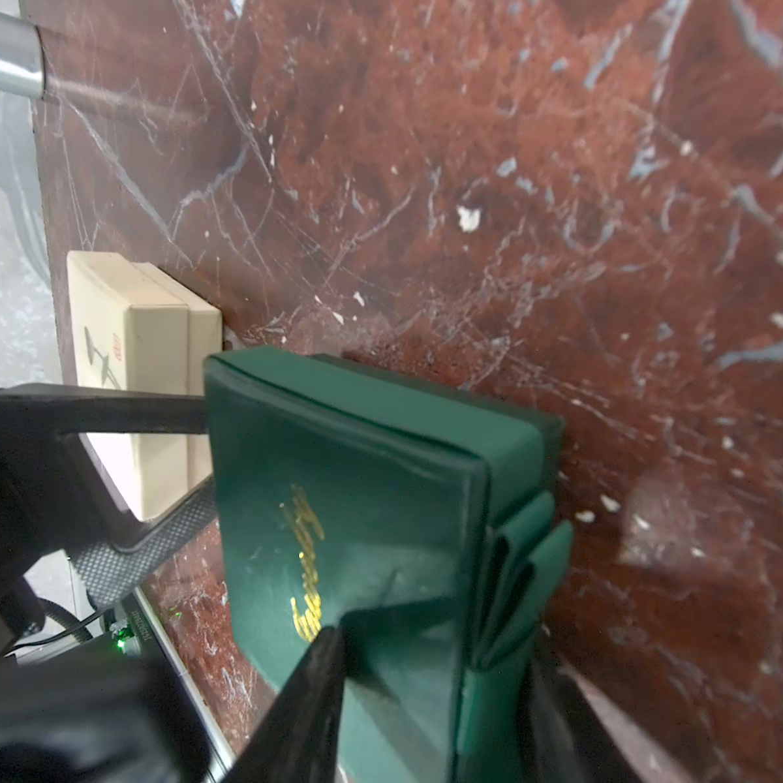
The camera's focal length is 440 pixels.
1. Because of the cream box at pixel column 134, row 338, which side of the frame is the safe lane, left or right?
Right
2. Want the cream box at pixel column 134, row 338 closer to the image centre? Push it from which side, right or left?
Left
